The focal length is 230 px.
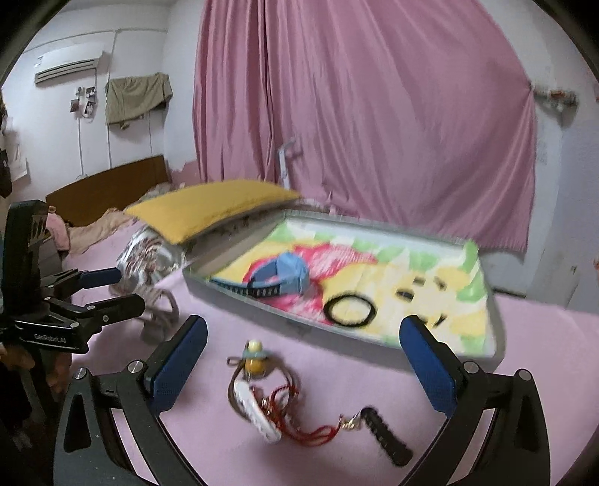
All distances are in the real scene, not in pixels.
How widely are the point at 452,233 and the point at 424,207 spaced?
227 millimetres

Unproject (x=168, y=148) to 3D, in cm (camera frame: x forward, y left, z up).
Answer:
(213.8, 152.8, 119.7)

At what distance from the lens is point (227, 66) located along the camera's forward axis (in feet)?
4.163

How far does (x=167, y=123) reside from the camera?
2005mm

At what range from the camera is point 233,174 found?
5.748 feet

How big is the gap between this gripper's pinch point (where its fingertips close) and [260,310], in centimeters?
8.7

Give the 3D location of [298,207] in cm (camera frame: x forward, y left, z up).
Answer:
(103.3, 1.4, 20.1)

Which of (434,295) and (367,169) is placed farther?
(367,169)

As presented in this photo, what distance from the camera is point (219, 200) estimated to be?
0.702 m

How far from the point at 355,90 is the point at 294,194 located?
2.411 ft

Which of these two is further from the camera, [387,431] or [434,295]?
[434,295]

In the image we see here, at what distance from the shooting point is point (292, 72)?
115.4 cm

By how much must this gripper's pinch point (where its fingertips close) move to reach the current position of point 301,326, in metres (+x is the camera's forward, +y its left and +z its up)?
(0.057, 0.001, -0.026)

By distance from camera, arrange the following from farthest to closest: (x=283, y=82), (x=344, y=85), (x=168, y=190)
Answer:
1. (x=168, y=190)
2. (x=283, y=82)
3. (x=344, y=85)

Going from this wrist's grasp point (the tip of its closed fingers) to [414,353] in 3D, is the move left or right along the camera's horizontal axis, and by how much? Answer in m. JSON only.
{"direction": "right", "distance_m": 0.048}

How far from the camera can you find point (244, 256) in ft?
1.162

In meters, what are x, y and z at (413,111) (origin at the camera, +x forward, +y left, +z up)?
(0.919, -0.575, 0.725)

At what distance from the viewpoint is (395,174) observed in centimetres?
115.2

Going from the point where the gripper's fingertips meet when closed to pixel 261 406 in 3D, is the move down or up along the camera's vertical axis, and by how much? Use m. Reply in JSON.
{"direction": "down", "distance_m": 0.080}

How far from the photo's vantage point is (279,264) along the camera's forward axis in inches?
10.93

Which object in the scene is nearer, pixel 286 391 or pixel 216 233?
pixel 286 391

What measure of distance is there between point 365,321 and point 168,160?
2.824 metres

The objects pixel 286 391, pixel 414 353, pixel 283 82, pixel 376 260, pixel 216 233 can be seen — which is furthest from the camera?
pixel 283 82

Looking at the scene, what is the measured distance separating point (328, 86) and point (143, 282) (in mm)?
1333

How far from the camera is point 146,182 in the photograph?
2.040m

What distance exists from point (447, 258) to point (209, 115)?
6.461 ft

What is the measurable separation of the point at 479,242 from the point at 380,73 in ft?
3.540
